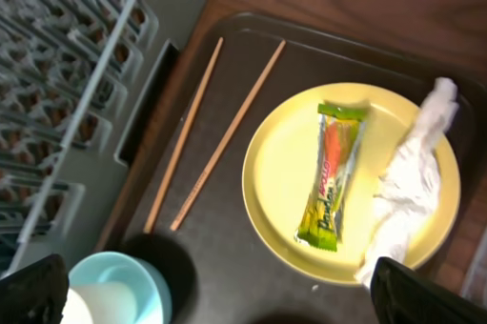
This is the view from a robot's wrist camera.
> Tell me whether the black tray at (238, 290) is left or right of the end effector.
right
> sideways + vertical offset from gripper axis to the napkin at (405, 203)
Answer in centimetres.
right: 16.2 cm and down: 6.4 cm
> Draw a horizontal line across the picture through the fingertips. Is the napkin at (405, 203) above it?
yes
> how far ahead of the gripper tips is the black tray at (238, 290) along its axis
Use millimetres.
163 mm
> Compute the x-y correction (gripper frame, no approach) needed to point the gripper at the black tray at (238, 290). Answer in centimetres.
right: 2.3 cm and down: 16.9 cm
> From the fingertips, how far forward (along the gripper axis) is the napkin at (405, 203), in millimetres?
158 mm
